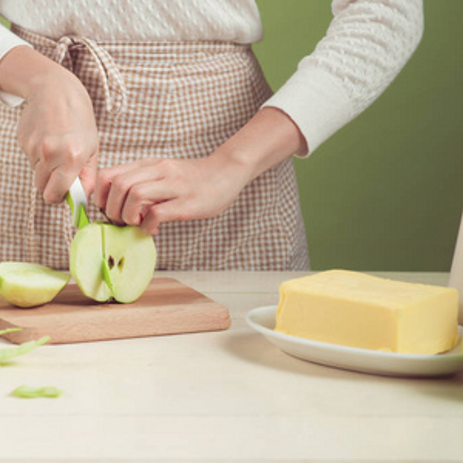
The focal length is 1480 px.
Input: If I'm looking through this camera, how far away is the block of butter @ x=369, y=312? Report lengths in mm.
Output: 1200 mm.
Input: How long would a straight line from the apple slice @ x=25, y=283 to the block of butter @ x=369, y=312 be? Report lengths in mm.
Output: 338 mm.
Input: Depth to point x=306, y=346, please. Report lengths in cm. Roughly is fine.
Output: 122 cm.
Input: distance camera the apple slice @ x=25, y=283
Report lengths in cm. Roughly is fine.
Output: 137 cm.
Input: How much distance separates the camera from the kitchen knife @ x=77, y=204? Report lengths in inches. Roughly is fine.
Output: 58 in.
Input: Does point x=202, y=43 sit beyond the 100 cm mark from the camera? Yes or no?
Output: Yes.
